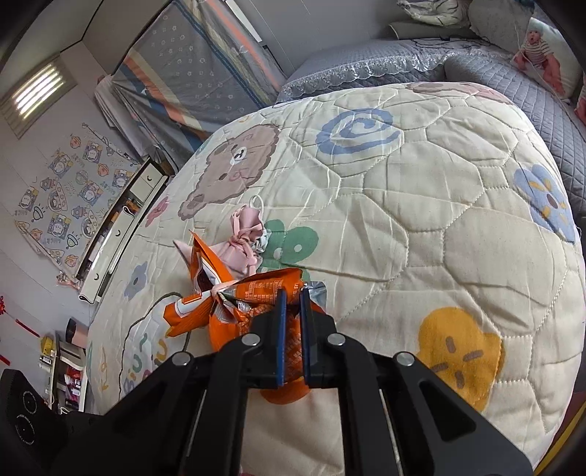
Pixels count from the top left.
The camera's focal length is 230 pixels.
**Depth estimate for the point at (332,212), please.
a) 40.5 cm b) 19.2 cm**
b) 19.2 cm

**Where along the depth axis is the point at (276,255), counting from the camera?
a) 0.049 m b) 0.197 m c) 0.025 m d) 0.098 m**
b) 0.197 m

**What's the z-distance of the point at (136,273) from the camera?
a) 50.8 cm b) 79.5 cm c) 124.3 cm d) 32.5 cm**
d) 32.5 cm

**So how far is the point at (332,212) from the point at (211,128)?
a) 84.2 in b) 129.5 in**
a) 84.2 in

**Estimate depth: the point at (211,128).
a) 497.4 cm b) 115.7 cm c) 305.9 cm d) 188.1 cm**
d) 188.1 cm

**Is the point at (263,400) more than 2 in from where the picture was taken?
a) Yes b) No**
a) Yes

